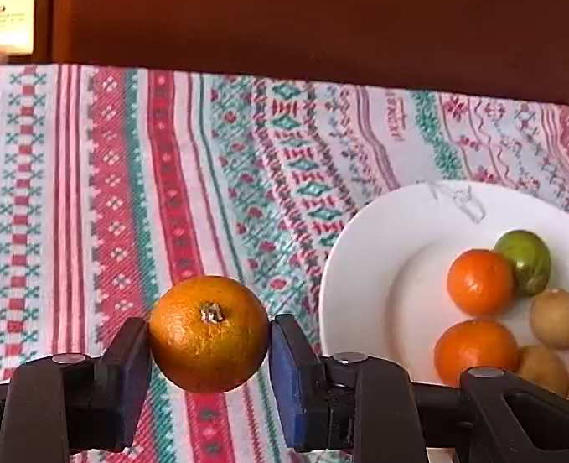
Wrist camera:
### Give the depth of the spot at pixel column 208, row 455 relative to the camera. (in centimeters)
The depth is 20.2cm.

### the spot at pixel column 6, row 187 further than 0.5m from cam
no

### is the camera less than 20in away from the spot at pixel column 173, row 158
yes

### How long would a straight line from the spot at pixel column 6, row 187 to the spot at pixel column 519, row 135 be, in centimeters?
~31.6cm

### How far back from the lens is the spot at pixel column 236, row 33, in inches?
Somewhere near 13.3in.

